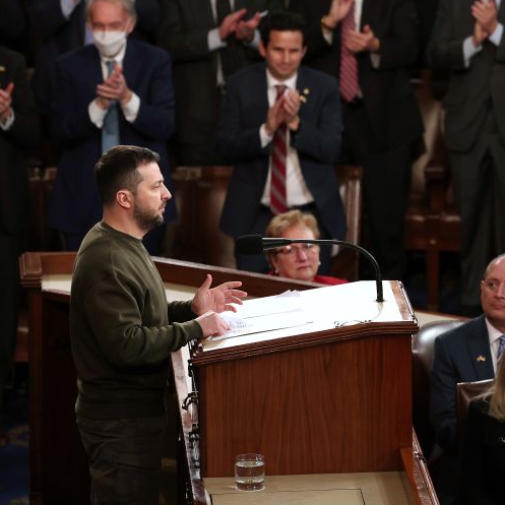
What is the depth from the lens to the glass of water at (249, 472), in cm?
786.7
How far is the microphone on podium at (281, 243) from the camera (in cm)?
846.1
